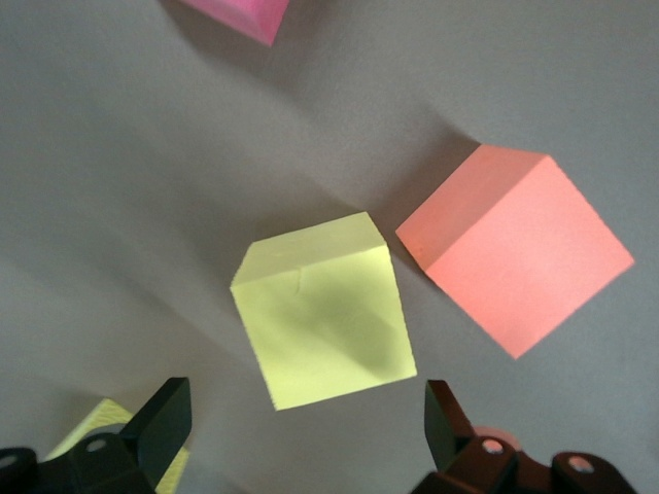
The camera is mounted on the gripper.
**In image terms, is the yellow block located at (x=108, y=414) left of the end effector? (Y/N)**
Y

**What move in the plane at right angles to the fingers makes the tool tip face the pink block located at (x=507, y=237) head-on? Reply in plain English.**
7.6 centimeters to the right and 6.9 centimeters up in the end effector's frame.

**What is the up/down distance the TCP must travel in the tool frame to align with the yellow block located at (x=108, y=414)? Reply in plain English.**
It's 3.7 centimeters down.

**If we only count the gripper's forward direction, how far is the yellow block located at (x=108, y=414) from the fingertips? Reply in plain English.**
6.0 centimeters along the approach axis.

